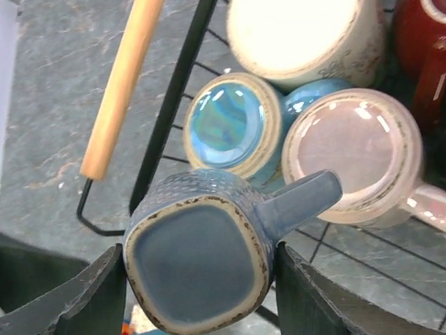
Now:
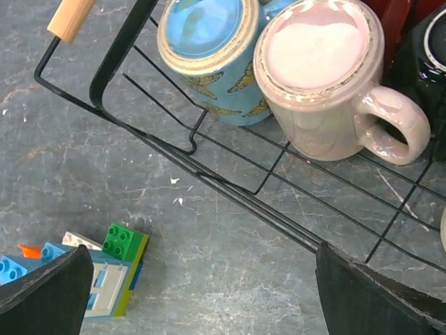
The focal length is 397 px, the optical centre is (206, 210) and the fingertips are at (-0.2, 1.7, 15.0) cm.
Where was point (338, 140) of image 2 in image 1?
[384, 218]
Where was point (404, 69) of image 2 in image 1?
out of view
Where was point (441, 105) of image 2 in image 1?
out of view
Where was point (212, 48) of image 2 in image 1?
[238, 158]
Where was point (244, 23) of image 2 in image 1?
[268, 129]
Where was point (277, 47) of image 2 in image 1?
[304, 155]
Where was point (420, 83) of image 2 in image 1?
out of view
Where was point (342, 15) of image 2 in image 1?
[370, 122]
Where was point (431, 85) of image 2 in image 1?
out of view
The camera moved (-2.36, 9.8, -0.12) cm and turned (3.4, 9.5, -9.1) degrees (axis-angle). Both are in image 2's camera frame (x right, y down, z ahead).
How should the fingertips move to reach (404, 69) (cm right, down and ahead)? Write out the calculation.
Same point in image 1: out of view, so can't triangulate
Depth by eye ~ 25.4 cm
Right of the camera ~ 12.8 cm
Down from the camera ~ -9.1 cm
From the fingertips = (right, down, depth) - fingertips = (12.8, -9.1, 25.4) - (-0.2, 1.7, 15.0) = (13.0, -10.8, 10.4) cm
Between the fingers? no
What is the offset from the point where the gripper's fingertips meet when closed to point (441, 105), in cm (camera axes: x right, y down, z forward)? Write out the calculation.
Same point in image 1: out of view, so can't triangulate
Depth by eye ~ 24.6 cm
Right of the camera ~ 14.7 cm
Down from the camera ~ -6.6 cm
From the fingertips = (right, down, depth) - fingertips = (14.7, -6.6, 24.6) - (-0.2, 1.7, 15.0) = (14.9, -8.3, 9.6) cm
Between the fingers? no
